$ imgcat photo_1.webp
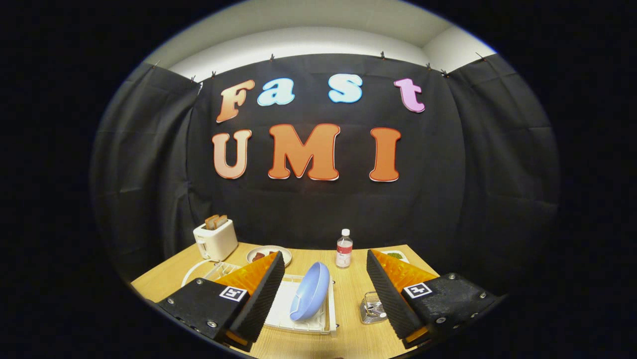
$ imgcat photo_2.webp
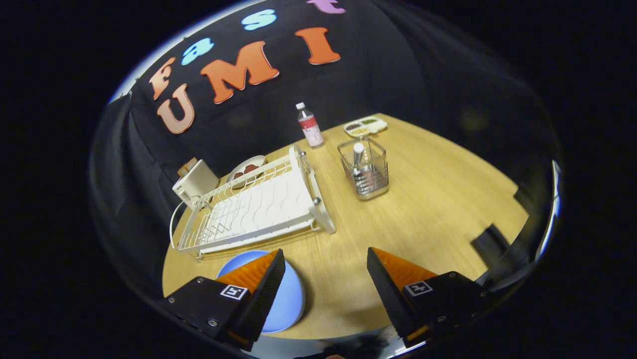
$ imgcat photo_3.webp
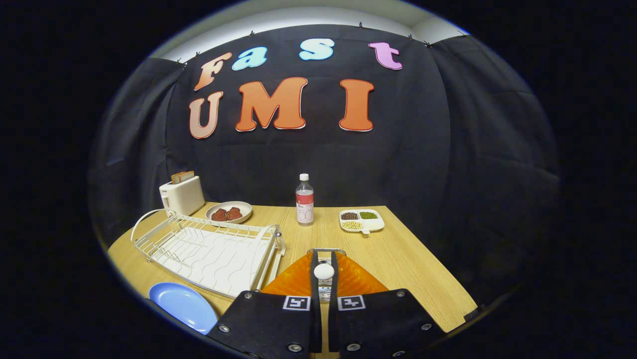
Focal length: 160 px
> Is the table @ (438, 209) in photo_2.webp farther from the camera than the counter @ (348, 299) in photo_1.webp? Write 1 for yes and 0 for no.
0
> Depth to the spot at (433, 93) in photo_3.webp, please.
About 566 millimeters.
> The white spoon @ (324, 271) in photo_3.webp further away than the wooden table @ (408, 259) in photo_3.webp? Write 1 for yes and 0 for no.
0
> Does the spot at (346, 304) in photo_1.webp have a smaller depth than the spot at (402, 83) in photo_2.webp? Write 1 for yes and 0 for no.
1
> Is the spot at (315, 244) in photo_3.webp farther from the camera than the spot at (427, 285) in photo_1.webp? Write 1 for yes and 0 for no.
1
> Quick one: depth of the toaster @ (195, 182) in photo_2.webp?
About 496 millimeters.
